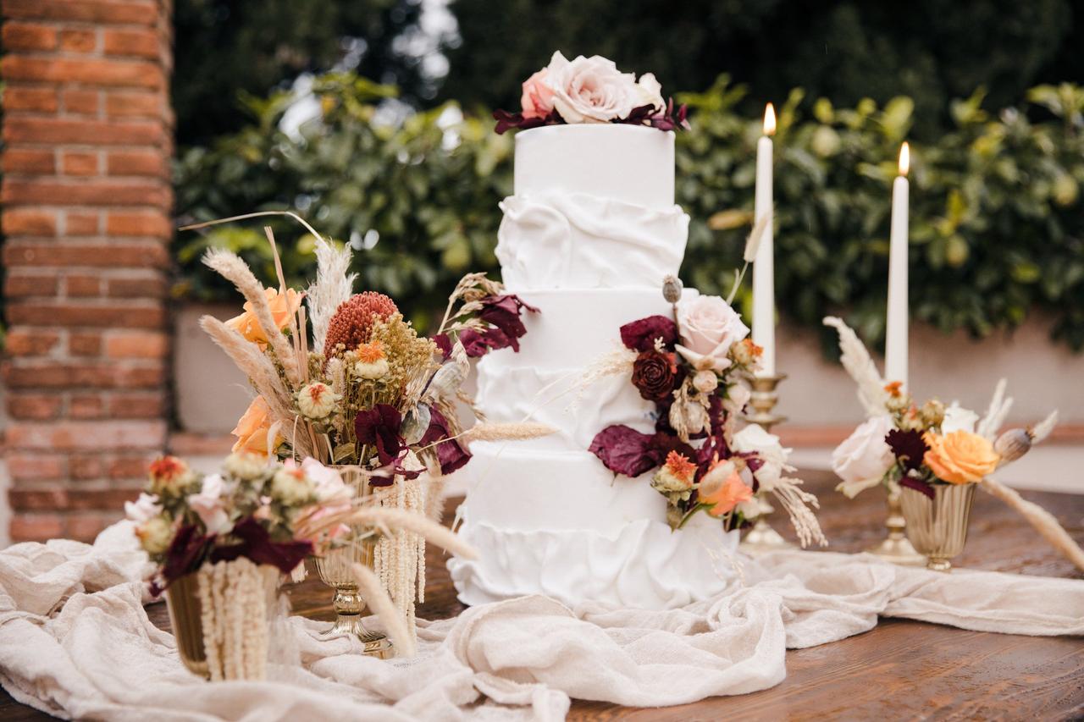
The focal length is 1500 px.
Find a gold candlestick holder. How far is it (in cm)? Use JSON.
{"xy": [765, 421], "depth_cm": 174.8}
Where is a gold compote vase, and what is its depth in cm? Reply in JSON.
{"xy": [344, 575], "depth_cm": 133.6}
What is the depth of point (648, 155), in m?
1.56
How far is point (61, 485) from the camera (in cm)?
250.8
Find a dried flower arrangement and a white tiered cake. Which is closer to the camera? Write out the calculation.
Dried flower arrangement: at (364, 387), depth ≈ 128.2 cm
White tiered cake: at (583, 300), depth ≈ 153.2 cm
Comparison: 128.2 < 153.2
Closer: dried flower arrangement
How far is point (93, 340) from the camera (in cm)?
249.1
